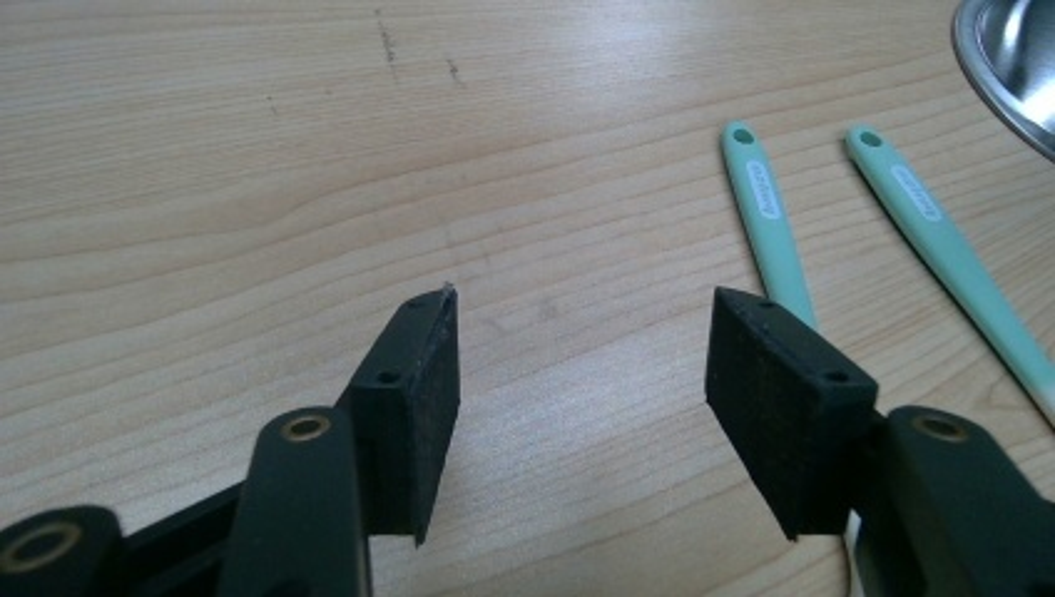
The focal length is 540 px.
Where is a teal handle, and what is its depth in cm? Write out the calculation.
Position in the image: (921, 217)
Edges: (943, 284), (977, 258)
Span in the image = √((977 − 943)² + (284 − 258)²) = 43 px
Physical span ≈ 1.4 cm
Depth = focal length × physical span / span in the image = 540 × 1.4 / 43 = 17.6 cm
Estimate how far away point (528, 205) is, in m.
0.171
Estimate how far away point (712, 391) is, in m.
0.104
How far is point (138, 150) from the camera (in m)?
0.163
